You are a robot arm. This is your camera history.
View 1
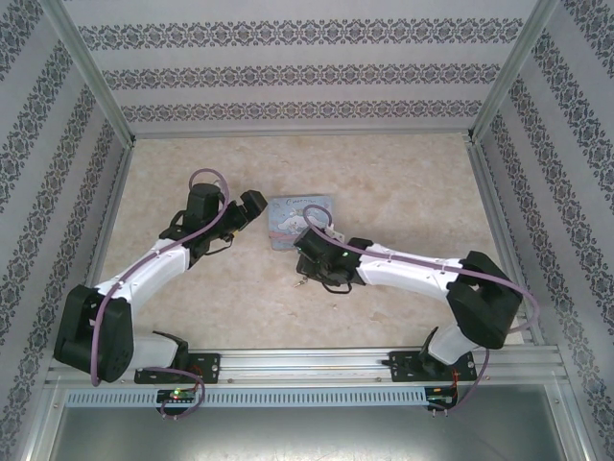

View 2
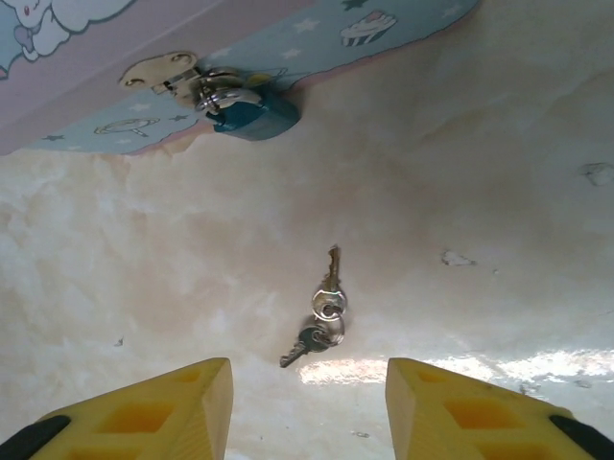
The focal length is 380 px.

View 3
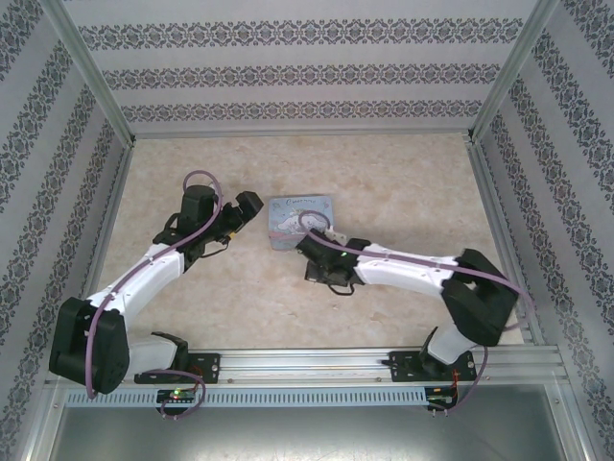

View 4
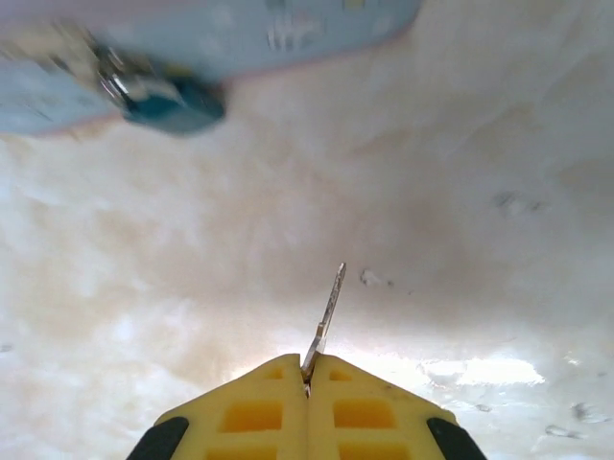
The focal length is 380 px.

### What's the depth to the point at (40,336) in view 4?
About 17.4 centimeters

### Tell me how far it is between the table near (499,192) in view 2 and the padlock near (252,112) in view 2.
About 8.9 centimeters

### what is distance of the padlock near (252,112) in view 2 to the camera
About 12.9 centimeters

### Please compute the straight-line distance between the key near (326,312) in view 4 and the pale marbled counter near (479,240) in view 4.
About 5.9 centimeters

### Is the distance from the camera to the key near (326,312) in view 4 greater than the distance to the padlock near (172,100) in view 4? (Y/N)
Y

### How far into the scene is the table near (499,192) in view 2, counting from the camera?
About 12.8 centimeters

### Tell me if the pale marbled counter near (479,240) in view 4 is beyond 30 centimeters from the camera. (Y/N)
N

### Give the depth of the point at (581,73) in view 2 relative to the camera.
About 11.5 centimeters

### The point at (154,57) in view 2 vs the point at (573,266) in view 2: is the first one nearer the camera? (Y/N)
Y

